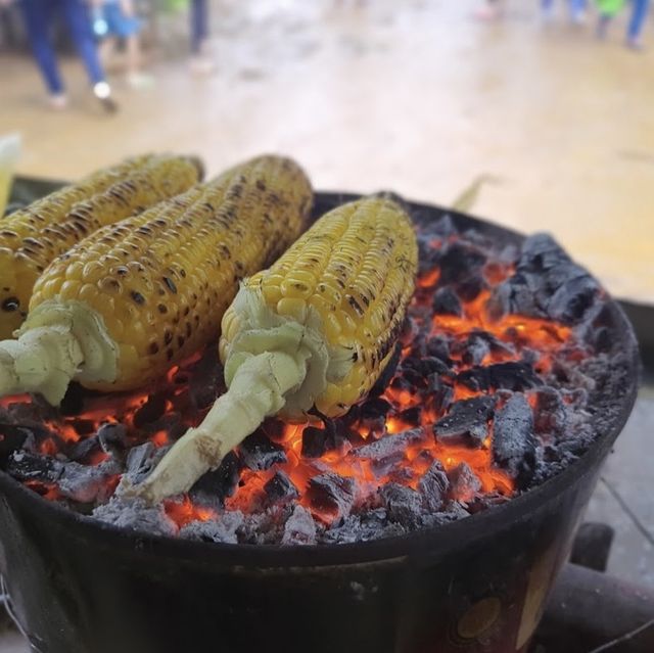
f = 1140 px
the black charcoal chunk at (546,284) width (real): 2.2 inches
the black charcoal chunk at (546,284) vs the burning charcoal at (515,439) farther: The black charcoal chunk
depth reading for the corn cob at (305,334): 23.7 inches
